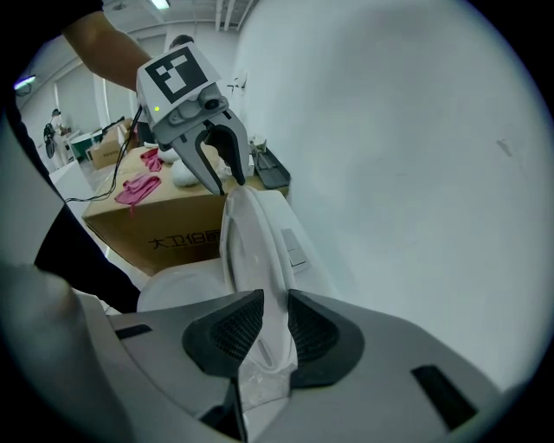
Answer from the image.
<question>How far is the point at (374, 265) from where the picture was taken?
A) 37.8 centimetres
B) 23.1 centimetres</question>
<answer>B) 23.1 centimetres</answer>
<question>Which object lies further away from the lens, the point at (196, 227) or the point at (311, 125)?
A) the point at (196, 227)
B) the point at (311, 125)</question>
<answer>A) the point at (196, 227)</answer>
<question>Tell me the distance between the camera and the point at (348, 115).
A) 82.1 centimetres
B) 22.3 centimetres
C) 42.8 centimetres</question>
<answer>B) 22.3 centimetres</answer>
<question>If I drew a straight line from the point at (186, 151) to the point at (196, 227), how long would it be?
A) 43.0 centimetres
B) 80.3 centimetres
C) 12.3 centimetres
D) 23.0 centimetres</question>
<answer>A) 43.0 centimetres</answer>
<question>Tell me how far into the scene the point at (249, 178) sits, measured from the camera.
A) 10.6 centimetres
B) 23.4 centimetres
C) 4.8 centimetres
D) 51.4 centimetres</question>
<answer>D) 51.4 centimetres</answer>
